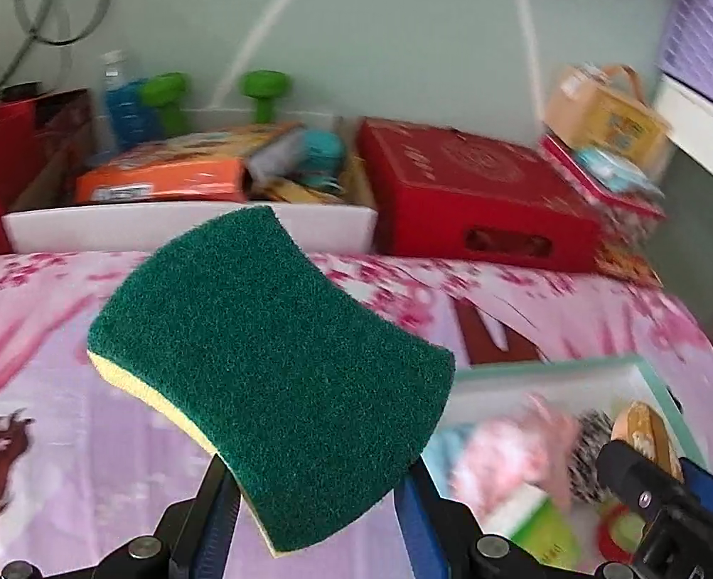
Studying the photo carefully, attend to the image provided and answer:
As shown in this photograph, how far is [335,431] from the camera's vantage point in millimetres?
104

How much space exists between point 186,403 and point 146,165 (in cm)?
42.8

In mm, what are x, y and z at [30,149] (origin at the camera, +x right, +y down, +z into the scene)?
(-392, -193, 413)

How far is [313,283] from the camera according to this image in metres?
0.126

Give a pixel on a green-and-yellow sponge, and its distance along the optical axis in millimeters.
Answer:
(273, 378), 108 millimeters

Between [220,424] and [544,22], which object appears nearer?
[220,424]

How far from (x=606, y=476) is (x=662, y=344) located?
0.410 m

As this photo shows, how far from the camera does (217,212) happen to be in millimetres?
418

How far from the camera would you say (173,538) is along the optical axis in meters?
0.069

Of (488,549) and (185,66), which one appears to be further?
(185,66)

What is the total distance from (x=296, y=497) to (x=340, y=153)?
581mm

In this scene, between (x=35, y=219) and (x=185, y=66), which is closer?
(x=35, y=219)

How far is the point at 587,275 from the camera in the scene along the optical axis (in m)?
0.612

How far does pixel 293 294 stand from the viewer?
12.3cm

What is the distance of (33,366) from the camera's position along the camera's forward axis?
0.274 metres

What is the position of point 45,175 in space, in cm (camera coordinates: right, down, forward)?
(-39.7, -16.7, 45.3)

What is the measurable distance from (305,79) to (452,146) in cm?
25.0

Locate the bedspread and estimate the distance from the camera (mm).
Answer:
(31,378), 266 mm

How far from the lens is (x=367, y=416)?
0.109m
